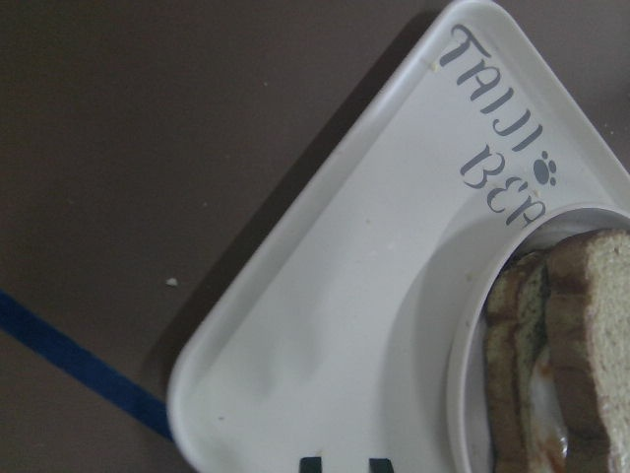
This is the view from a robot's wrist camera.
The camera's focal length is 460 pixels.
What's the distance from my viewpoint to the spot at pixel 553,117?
Approx. 26.9 centimetres

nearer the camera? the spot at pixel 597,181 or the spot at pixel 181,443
The spot at pixel 181,443

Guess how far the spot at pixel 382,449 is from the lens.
Approx. 20.7 centimetres

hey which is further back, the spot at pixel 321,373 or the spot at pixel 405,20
The spot at pixel 405,20

